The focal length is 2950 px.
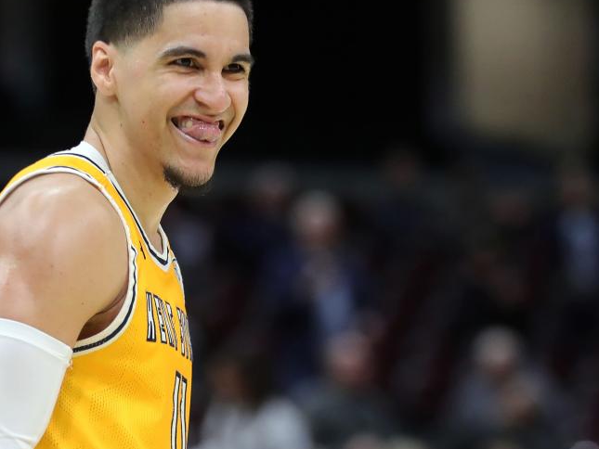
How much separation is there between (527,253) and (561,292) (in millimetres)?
1117

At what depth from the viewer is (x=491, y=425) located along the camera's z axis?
1916 cm

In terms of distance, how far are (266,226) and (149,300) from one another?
17.5 metres

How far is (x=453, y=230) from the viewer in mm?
25173

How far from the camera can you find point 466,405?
65.2ft

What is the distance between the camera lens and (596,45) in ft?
114

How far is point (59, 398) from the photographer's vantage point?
5094 millimetres

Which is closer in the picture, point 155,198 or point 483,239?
point 155,198

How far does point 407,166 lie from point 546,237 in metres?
1.68

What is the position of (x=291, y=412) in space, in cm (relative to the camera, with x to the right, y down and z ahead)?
(-5, 117, 1832)

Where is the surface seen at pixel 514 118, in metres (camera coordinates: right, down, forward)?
(2.57, -1.28, 35.37)

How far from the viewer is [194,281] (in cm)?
2132

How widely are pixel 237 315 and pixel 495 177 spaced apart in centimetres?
1010

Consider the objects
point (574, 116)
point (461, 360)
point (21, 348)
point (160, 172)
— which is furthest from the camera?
point (574, 116)

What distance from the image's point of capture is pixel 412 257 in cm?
2431

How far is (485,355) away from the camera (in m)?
19.8

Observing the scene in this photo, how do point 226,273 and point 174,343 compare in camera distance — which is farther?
point 226,273

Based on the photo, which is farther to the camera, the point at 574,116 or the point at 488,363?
the point at 574,116

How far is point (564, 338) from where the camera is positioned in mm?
23013

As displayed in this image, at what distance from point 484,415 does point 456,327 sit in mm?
2456

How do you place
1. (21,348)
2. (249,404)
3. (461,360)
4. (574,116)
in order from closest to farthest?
(21,348) < (249,404) < (461,360) < (574,116)

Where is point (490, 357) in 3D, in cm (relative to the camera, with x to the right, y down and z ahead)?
(128, 89, 1966)

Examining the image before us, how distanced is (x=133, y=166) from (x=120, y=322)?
0.59 m
